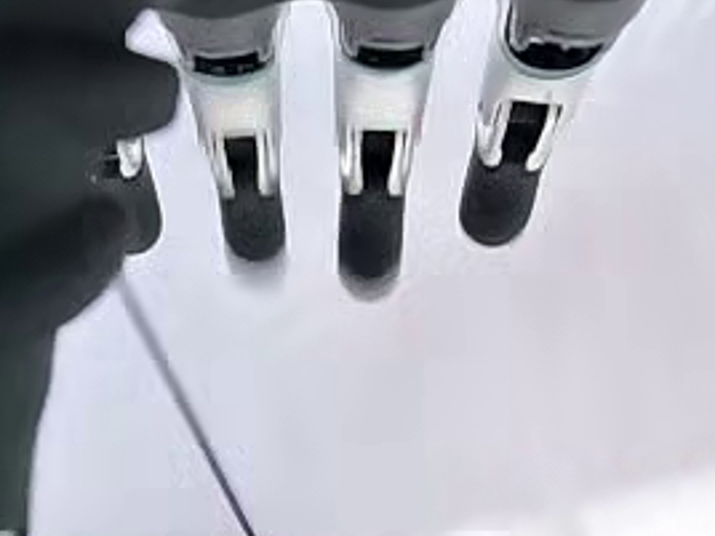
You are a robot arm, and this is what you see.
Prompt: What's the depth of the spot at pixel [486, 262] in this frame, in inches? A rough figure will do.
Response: Approx. 19 inches

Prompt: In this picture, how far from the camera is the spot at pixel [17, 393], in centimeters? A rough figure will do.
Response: Approx. 7 centimeters

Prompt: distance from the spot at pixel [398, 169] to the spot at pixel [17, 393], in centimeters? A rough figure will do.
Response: Approx. 12 centimeters

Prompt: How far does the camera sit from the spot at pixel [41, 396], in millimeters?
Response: Approx. 71 millimeters

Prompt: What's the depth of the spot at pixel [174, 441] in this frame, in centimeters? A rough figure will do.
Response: Approx. 58 centimeters

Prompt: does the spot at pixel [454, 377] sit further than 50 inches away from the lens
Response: No

